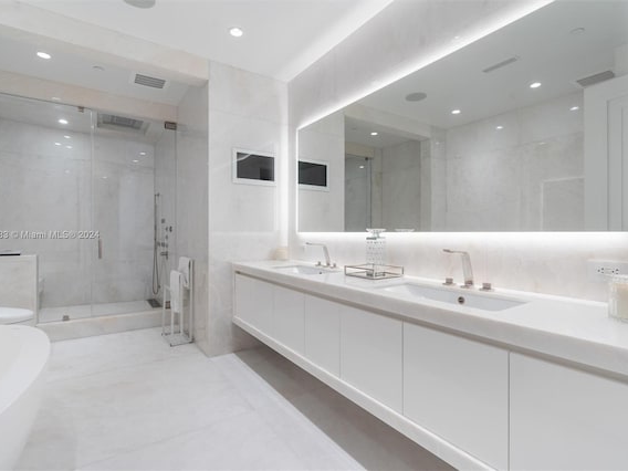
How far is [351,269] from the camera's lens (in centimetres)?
239

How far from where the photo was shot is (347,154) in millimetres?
2596

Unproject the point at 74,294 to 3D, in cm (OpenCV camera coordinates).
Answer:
(-282, 70, 383)

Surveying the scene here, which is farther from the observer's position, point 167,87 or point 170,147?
point 170,147

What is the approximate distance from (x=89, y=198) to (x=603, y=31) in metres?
4.71

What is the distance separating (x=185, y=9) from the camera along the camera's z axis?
2241mm

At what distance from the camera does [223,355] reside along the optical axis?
9.68 feet

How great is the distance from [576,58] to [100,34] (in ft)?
9.82

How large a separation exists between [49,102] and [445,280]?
13.5ft

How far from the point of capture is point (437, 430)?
1.21 m

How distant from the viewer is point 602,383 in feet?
2.71

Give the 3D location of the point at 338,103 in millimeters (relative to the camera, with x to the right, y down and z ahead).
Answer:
(201, -1066, 2643)

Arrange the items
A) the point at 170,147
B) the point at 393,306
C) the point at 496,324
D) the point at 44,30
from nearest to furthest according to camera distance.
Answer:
the point at 496,324 → the point at 393,306 → the point at 44,30 → the point at 170,147

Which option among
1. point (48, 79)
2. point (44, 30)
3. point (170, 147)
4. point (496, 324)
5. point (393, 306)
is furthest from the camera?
point (170, 147)

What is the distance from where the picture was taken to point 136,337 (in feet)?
11.2

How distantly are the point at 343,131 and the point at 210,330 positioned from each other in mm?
2058

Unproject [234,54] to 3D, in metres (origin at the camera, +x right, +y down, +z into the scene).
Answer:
(-0.68, -1.55, 2.80)

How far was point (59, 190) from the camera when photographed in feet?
12.5

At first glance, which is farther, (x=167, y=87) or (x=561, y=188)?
(x=167, y=87)

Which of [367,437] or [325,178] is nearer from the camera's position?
[367,437]

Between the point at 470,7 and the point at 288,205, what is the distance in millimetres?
2127

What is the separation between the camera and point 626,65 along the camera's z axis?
48.5 inches

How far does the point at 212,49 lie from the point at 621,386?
314 centimetres
